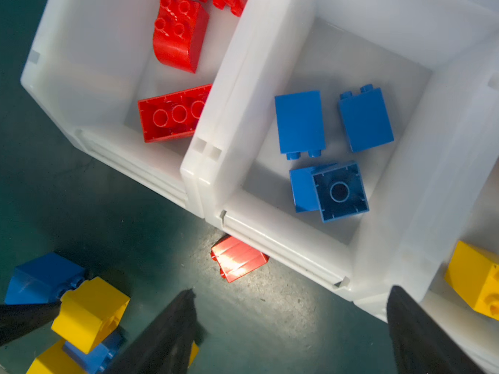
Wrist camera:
Is the blue lego located at (x=363, y=110) narrow enough to fit between gripper fingers that open to 0.8 inches? (yes/no)
No

If the yellow brick located at (x=93, y=305) were picked up and set down at the blue lego located at (x=363, y=110), which way would it have moved across the image: left or right?
right

In this photo, which way must the blue lego located at (x=363, y=110) travel vertically to reach the yellow brick located at (x=93, y=305): up or down?
down

